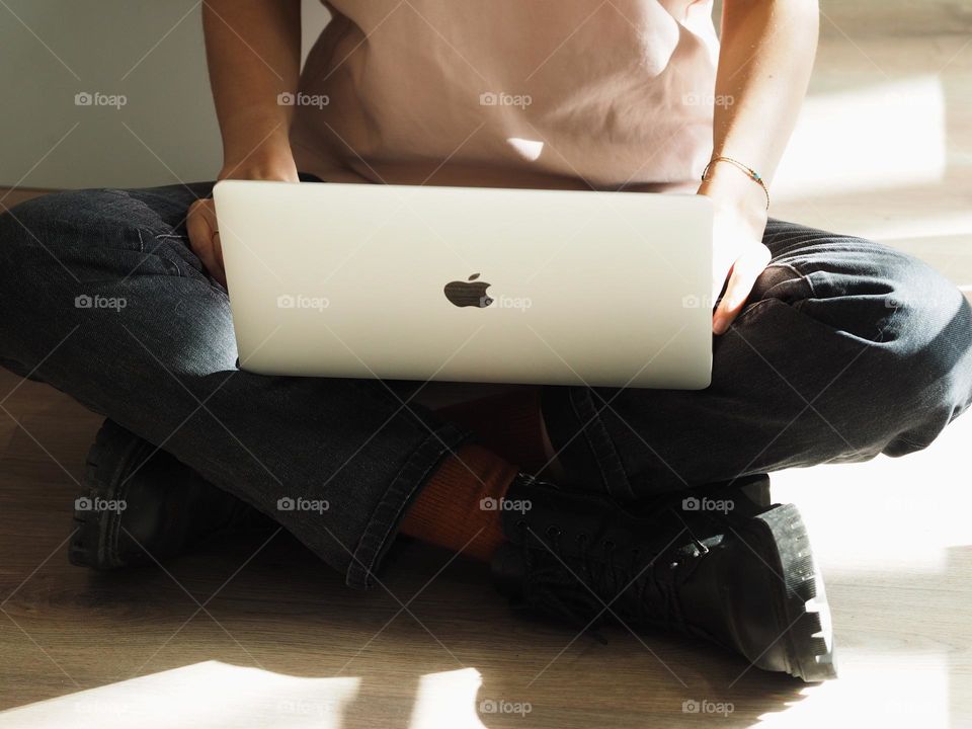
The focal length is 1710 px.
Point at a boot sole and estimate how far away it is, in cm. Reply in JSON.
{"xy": [800, 597], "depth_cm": 106.1}
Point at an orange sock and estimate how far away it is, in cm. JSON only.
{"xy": [463, 503], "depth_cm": 115.6}
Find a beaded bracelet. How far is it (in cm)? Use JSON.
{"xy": [744, 169], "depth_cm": 122.1}
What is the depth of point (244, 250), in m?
1.03
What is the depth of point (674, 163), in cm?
128.6
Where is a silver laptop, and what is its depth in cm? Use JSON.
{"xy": [469, 281], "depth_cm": 103.0}
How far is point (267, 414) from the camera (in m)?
1.13
